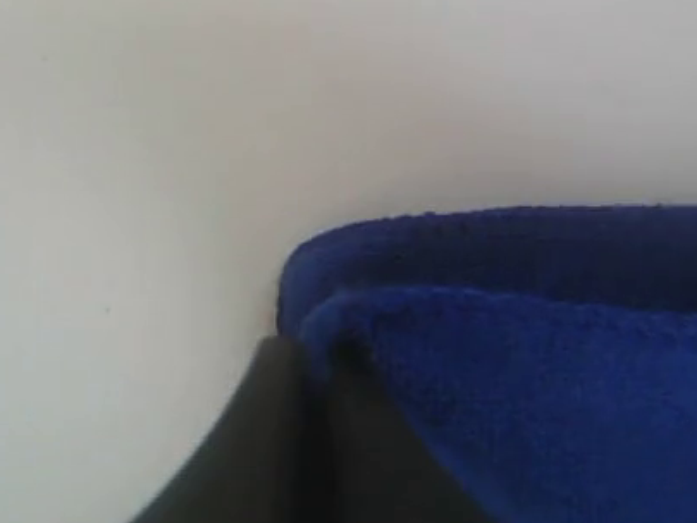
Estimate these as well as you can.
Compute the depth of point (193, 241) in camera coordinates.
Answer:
18.6 cm.
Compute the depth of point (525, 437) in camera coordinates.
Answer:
15.0 cm.
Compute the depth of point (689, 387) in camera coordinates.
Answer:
14.9 cm.
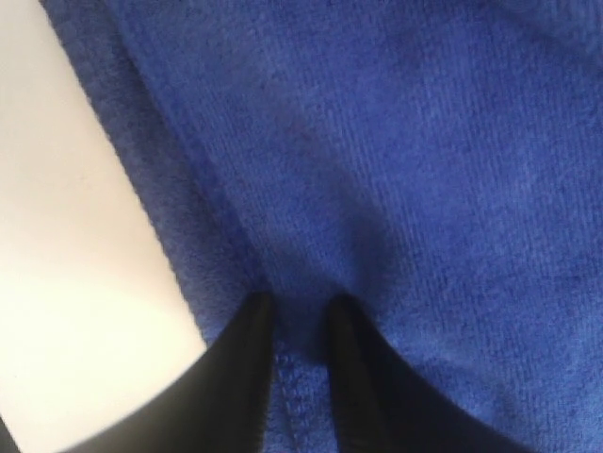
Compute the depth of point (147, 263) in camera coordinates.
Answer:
12.4 cm.
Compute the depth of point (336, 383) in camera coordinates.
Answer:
10.0 cm.
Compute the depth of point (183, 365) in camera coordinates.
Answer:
13.2 cm.
